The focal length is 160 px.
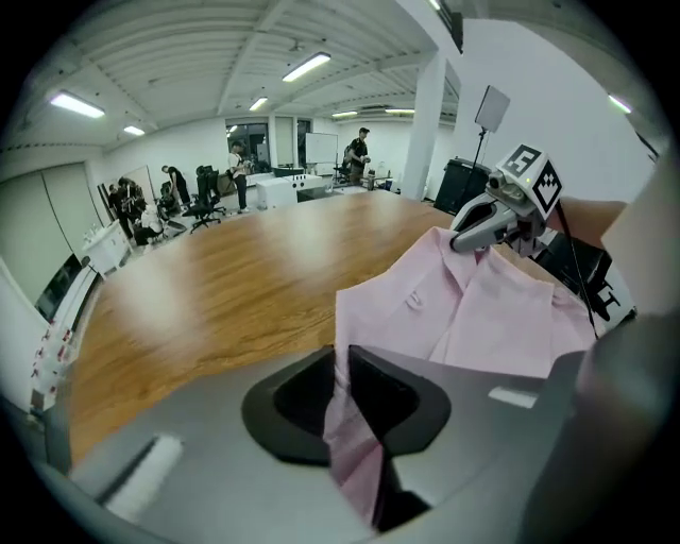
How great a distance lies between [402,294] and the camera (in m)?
0.17

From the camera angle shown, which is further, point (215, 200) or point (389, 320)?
point (215, 200)

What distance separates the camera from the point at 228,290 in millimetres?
191

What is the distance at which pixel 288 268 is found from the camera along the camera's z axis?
0.757ft

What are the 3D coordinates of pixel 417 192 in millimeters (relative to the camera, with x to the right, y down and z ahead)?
(996, -963, 1794)

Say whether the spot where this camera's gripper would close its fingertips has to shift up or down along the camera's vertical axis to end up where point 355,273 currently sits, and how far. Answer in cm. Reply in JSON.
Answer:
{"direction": "up", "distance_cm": 4.7}

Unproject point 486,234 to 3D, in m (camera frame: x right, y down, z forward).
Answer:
(0.201, -0.047, 0.170)

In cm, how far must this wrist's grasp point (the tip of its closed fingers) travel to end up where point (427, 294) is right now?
12.1

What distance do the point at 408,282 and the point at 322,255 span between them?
13.8 cm

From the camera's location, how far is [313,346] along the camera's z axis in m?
0.14

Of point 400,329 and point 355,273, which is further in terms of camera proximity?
point 355,273

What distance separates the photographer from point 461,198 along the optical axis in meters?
1.42

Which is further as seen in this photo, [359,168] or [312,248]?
[359,168]

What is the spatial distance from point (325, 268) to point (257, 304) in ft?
0.35

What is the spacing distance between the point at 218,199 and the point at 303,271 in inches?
161.23

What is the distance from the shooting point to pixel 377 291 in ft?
0.54

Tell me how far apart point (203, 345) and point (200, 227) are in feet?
12.30

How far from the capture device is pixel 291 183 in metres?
3.28

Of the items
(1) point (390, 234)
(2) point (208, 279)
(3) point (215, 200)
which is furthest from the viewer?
(3) point (215, 200)

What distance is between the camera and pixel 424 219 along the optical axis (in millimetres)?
421

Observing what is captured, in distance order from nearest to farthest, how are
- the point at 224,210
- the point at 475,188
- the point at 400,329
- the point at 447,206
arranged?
the point at 400,329 → the point at 475,188 → the point at 447,206 → the point at 224,210

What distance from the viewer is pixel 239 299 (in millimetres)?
182

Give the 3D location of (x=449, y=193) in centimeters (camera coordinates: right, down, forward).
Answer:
(133.1, -89.5, 157.9)

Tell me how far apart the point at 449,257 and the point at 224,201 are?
5.46m

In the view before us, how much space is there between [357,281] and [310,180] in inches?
158.54

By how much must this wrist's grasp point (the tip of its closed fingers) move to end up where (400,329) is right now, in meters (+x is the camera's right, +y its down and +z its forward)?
(0.054, 0.007, 0.038)

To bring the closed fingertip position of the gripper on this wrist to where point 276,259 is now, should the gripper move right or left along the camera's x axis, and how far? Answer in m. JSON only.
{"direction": "left", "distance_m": 0.105}
